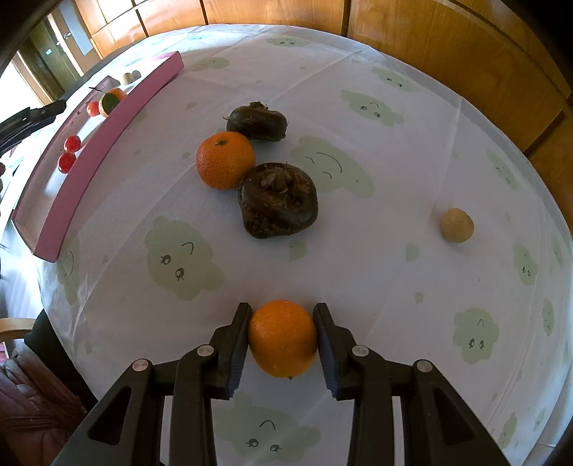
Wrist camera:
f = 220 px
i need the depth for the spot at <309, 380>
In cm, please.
11.0 cm
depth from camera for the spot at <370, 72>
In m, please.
0.188 m
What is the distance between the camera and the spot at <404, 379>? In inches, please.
2.4 in
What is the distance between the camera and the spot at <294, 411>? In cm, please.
10.4 cm
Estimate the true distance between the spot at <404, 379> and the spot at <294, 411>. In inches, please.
2.9 in
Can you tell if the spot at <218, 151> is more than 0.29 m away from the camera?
nope
